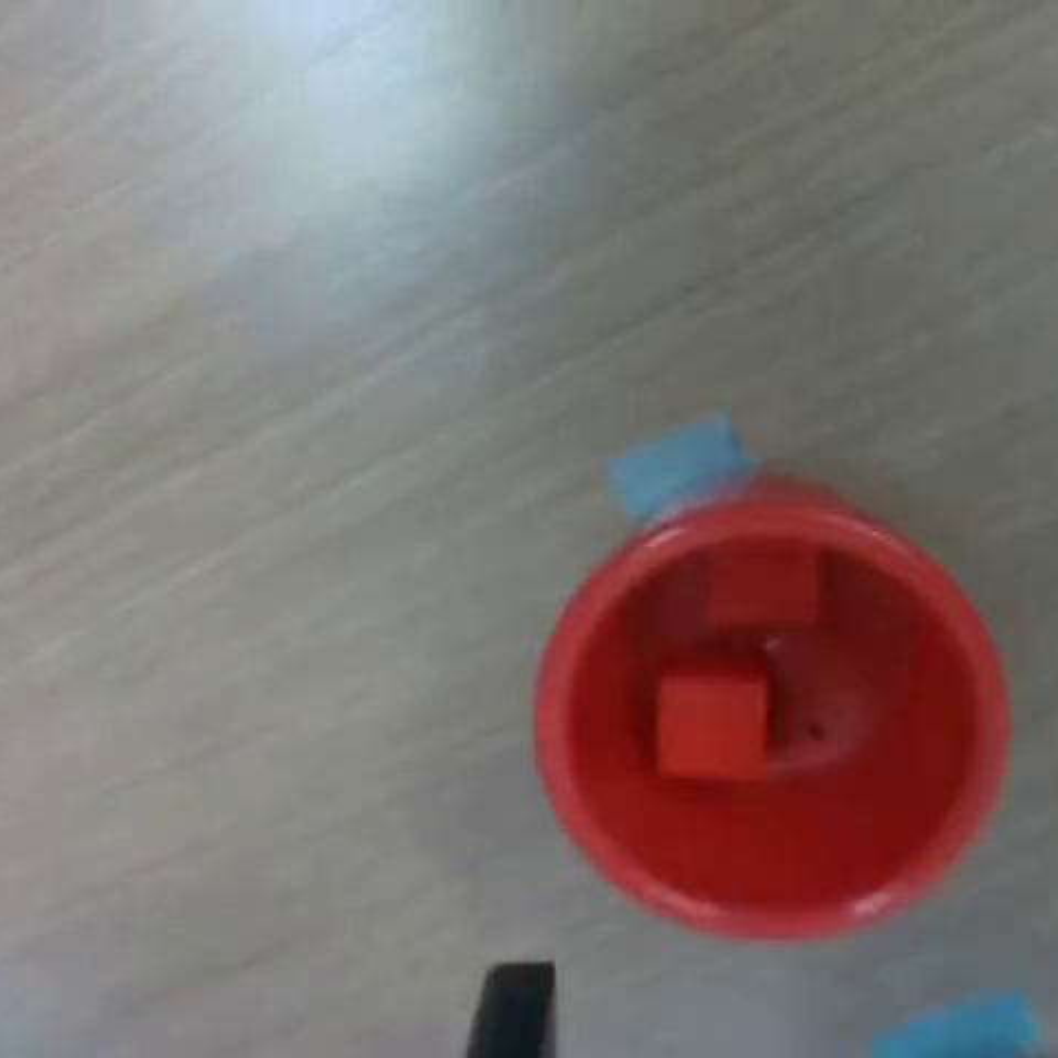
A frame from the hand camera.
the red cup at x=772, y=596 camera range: 32 centimeters
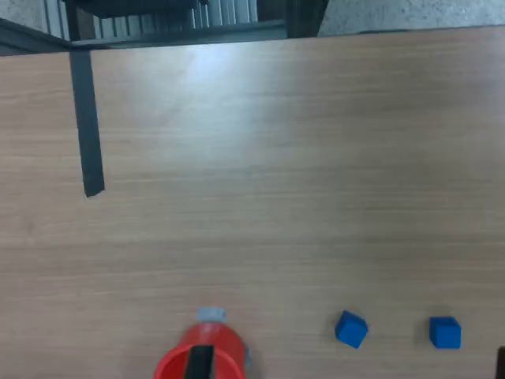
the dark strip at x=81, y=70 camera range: 52 centimeters
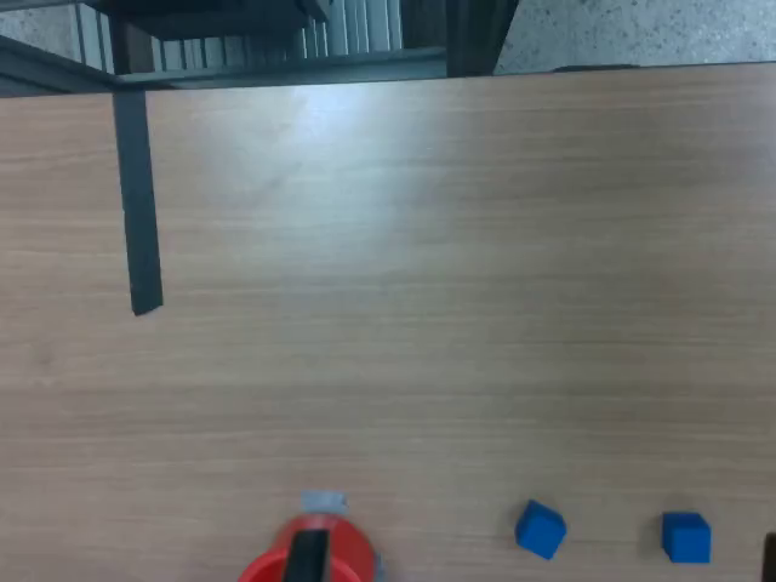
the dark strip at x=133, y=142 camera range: 52 centimeters
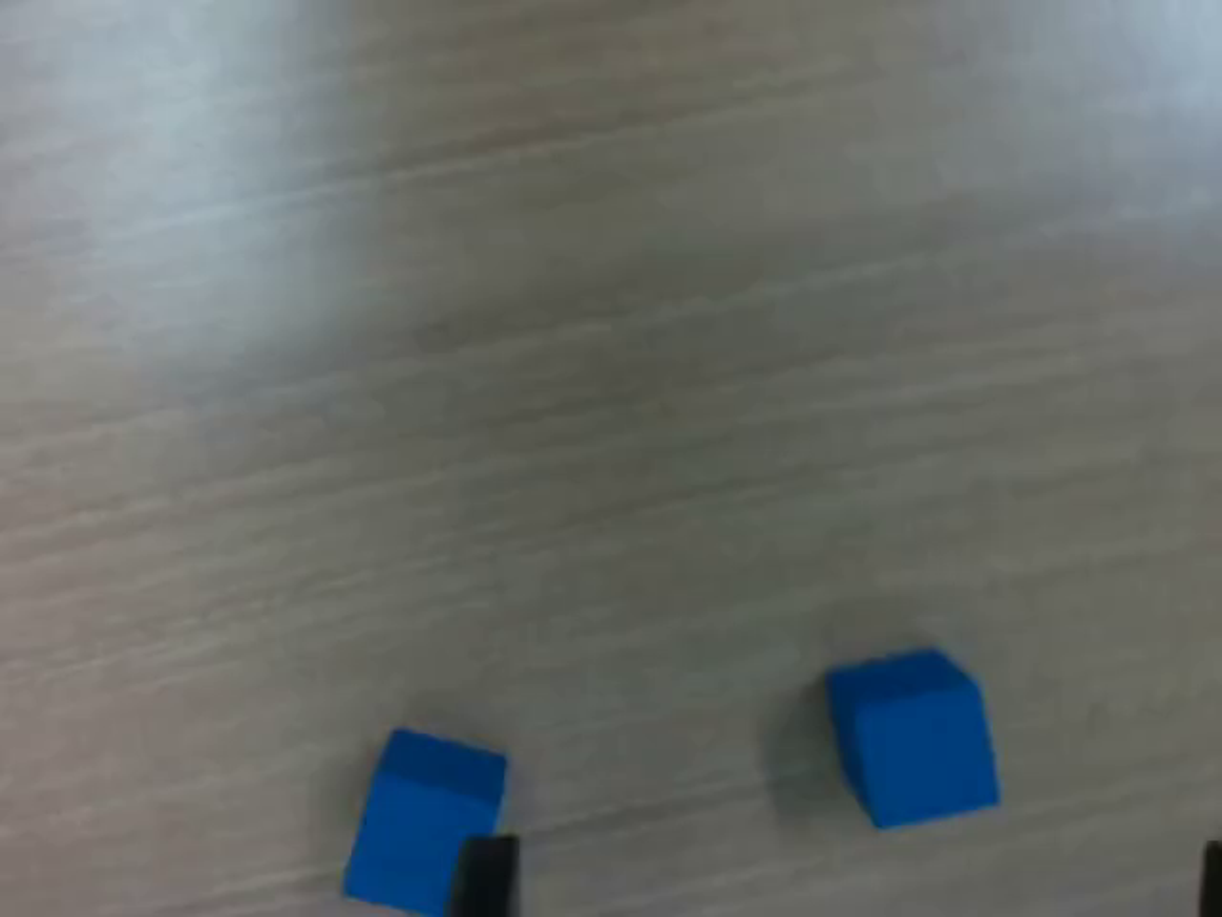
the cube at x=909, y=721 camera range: 23 centimeters
